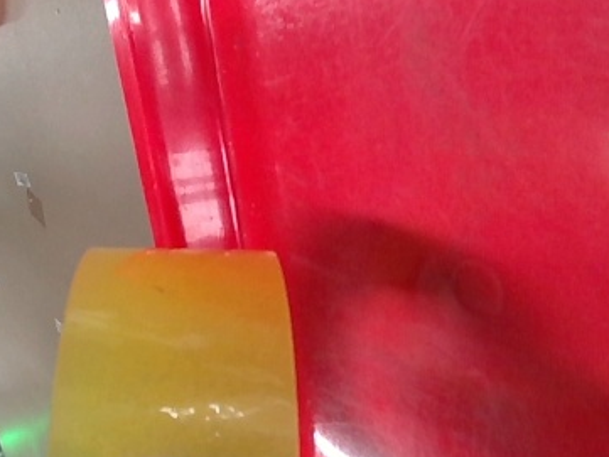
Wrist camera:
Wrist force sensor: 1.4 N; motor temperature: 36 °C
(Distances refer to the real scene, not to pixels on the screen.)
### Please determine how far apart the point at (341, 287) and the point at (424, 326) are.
Approximately 3.6 centimetres.

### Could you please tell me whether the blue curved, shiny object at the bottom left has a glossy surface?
The curved object at the bottom left does look glossy, but it is yellow rather than blue.

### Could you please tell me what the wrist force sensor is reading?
The wrist force sensor is reading 1.4 N.

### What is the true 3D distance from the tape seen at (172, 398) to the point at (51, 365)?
53.3 centimetres

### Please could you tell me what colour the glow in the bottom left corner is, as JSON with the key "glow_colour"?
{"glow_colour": "green"}

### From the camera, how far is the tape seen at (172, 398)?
It's 11.9 centimetres away.

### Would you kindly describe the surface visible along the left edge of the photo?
A plain greyish surface

